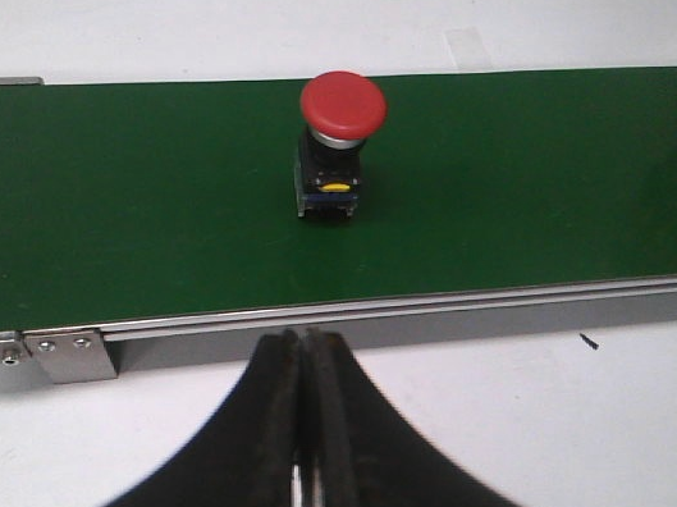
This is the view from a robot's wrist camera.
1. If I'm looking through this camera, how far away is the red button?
271mm
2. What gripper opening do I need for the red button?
37mm
